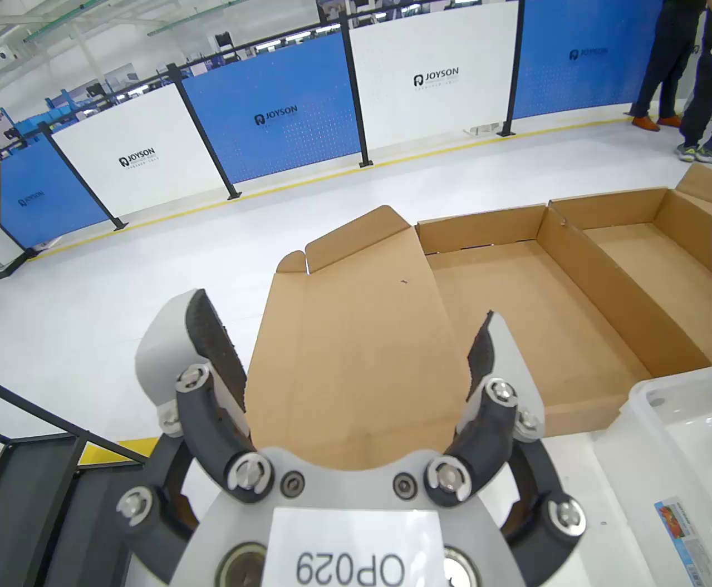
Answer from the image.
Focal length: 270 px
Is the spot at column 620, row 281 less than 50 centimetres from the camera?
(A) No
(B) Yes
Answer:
B
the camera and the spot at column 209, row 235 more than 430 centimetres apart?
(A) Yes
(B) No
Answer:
B
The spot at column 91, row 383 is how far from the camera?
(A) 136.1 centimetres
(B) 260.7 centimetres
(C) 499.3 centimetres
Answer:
A
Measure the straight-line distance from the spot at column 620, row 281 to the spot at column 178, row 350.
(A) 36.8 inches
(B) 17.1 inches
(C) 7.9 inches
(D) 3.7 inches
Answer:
B
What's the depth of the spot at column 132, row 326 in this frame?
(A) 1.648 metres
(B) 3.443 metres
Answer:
A
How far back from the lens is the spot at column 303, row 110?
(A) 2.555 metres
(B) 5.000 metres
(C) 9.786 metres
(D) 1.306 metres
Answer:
A
